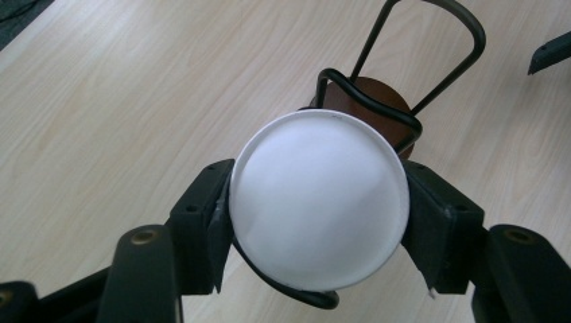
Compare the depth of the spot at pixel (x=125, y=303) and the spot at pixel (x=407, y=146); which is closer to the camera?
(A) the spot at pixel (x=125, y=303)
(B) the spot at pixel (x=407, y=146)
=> (A) the spot at pixel (x=125, y=303)
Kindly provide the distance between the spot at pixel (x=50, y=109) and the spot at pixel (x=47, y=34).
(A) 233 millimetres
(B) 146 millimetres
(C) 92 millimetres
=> (C) 92 millimetres
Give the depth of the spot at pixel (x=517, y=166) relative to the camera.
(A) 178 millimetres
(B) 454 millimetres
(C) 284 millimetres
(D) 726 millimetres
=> (C) 284 millimetres
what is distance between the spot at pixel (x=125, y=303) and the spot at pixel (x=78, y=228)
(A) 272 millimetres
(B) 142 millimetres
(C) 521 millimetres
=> (A) 272 millimetres
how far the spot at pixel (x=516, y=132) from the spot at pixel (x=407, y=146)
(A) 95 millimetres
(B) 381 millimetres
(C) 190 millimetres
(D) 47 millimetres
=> (C) 190 millimetres
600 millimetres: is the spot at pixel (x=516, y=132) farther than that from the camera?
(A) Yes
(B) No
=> (B) No
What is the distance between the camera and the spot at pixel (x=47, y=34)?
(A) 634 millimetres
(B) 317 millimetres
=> (B) 317 millimetres
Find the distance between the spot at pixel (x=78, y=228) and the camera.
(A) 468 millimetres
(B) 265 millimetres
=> (B) 265 millimetres
